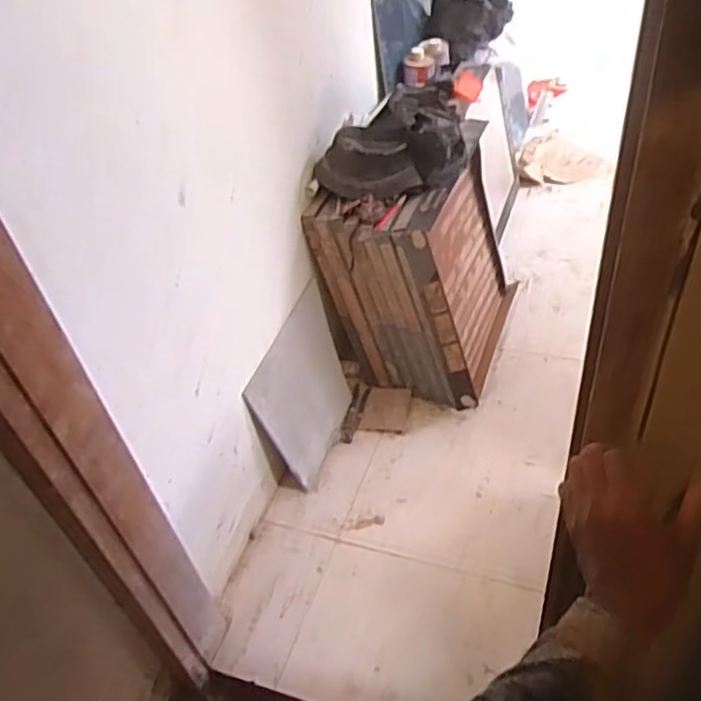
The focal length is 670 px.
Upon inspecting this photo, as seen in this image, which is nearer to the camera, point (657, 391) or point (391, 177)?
point (657, 391)

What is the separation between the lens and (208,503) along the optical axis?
1.553 meters

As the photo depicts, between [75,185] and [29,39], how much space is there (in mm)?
209

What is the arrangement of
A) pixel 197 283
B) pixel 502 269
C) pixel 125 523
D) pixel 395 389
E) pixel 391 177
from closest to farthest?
pixel 125 523, pixel 197 283, pixel 391 177, pixel 395 389, pixel 502 269

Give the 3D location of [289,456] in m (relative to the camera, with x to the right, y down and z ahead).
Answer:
(-0.163, 0.286, 1.811)

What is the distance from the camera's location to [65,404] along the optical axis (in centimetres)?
98.9

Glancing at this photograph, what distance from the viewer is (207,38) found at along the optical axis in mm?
1313

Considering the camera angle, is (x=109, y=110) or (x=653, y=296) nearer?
(x=653, y=296)

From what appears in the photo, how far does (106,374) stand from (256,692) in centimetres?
81.5

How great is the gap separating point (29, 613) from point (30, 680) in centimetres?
11.3

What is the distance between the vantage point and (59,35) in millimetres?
977

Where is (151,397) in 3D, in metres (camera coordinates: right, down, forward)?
(-0.388, 0.091, 1.323)

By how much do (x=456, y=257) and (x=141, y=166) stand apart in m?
1.096

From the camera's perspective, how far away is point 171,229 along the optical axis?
4.219ft

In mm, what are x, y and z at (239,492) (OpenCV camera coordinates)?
(-278, 355, 1687)

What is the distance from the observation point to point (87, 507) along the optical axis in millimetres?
1105

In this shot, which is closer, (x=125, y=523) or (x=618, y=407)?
(x=618, y=407)

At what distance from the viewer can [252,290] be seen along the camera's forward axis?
1612 millimetres

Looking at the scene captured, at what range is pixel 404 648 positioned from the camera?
4.947 feet

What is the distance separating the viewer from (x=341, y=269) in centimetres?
184.5

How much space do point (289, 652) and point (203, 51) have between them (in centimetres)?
130.1

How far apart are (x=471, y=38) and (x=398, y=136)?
874mm

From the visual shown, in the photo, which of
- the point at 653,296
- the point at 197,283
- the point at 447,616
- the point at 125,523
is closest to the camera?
the point at 653,296
